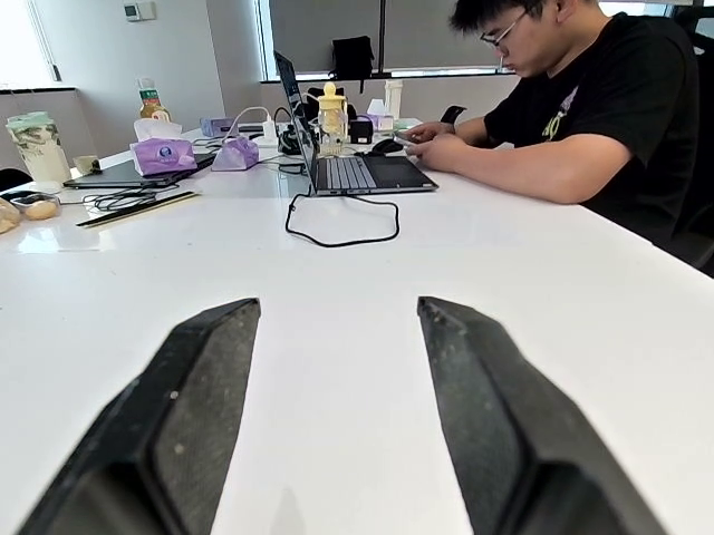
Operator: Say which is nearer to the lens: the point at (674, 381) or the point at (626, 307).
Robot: Looking at the point at (674, 381) and the point at (626, 307), what sits nearer the lens is the point at (674, 381).
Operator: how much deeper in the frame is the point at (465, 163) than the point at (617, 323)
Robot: The point at (465, 163) sits deeper in the scene than the point at (617, 323), by 403 millimetres.
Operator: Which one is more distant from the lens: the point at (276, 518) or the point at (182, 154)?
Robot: Comparing the point at (276, 518) with the point at (182, 154), the object at greater depth is the point at (182, 154).
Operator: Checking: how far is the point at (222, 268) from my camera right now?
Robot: The picture puts the point at (222, 268) at a depth of 404 millimetres.
